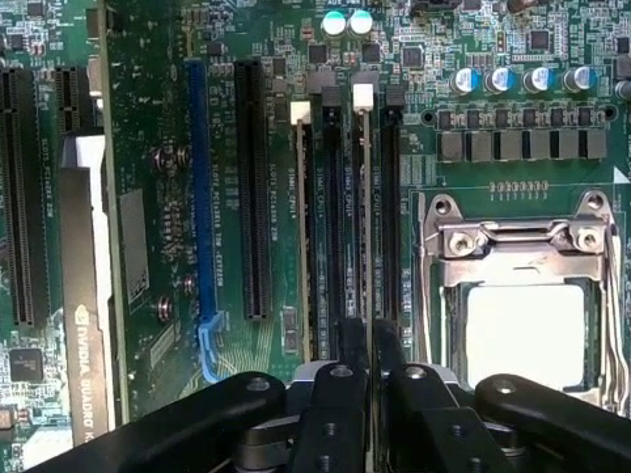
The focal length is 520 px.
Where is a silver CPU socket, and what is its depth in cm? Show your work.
Position in the image: (526, 302)
Opposite edges: (421, 306), (620, 301)
Size in pixels = sqrt((620 - 421)**2 + (306 - 301)**2) = 199 px
Real size ~ 7.3 cm
Depth = focal length * real size / size in pixels = 520 * 7.3 / 199 = 19.1 cm
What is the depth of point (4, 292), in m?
0.186
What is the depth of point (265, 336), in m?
0.189
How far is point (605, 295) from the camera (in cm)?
18.6
